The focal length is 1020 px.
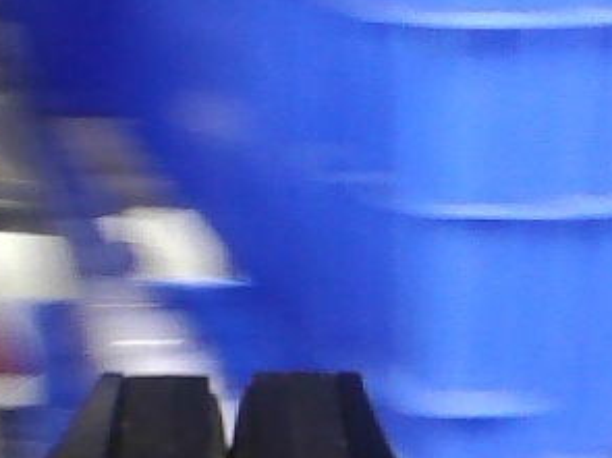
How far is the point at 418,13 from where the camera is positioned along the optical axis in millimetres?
246

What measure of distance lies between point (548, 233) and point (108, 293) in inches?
7.19

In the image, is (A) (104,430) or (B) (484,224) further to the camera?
(B) (484,224)

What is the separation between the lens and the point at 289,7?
0.309 meters

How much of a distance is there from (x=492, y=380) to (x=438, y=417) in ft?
0.059

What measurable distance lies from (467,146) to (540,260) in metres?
0.038

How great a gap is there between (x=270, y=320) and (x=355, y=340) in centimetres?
6.4

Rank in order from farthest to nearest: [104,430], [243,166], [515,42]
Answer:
1. [243,166]
2. [515,42]
3. [104,430]

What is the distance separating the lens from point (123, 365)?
0.359 m

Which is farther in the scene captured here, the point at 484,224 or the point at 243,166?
the point at 243,166

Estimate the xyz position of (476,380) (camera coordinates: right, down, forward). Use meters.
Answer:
(0.045, 0.040, 0.282)

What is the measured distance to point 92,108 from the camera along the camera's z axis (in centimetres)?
60.6

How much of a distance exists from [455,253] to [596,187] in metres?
0.039

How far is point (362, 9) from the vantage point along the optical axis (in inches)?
10.48

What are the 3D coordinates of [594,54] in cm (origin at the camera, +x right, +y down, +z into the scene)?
(7.0, -4.3, 25.6)

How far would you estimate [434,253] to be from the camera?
0.273m

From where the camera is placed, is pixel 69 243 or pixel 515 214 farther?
pixel 69 243

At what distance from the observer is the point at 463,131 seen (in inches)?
10.11

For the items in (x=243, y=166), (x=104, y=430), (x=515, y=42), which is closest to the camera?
(x=104, y=430)

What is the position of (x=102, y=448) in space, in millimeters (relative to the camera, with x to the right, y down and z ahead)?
(-19, 20, 94)

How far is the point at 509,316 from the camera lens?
27.7cm

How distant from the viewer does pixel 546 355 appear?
0.284 metres
